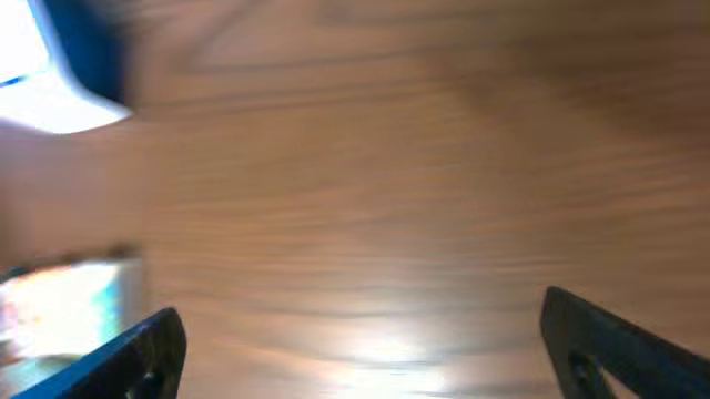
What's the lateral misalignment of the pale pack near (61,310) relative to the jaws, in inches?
left by 10.4
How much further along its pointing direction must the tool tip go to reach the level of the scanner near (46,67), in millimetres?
210
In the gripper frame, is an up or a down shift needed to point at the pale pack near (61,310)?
down
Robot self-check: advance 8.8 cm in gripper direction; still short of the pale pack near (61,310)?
yep
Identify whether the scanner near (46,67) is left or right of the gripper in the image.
left
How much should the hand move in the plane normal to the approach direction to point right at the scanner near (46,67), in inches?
left by 9.1, then up by 2.0
